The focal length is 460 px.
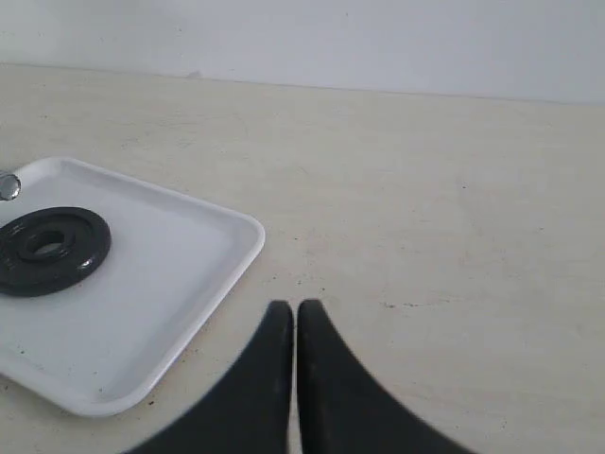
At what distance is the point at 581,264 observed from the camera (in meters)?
0.388

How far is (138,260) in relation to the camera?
375 mm

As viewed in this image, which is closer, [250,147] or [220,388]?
[220,388]

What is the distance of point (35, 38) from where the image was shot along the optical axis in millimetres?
688

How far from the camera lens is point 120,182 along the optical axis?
454mm

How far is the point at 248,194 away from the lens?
0.454 m

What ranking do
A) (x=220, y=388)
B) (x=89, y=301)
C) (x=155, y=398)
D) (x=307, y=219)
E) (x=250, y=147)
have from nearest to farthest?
(x=220, y=388)
(x=155, y=398)
(x=89, y=301)
(x=307, y=219)
(x=250, y=147)

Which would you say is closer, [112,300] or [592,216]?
[112,300]

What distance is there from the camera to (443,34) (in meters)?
0.611

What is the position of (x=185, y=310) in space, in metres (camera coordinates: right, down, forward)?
(-0.083, 0.075, 0.337)

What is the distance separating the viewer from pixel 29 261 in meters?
0.348

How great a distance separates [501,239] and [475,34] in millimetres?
321

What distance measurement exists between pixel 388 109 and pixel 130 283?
40.9cm

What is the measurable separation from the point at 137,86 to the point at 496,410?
58.5 cm

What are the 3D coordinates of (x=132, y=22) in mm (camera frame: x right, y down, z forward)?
(-235, -258, 656)

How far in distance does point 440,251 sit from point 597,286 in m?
0.121

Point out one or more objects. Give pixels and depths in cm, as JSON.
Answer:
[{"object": "black plate", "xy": [49, 249], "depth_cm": 37.4}, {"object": "tray", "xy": [162, 313], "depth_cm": 33.5}]

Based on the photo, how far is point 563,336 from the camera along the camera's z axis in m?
0.329
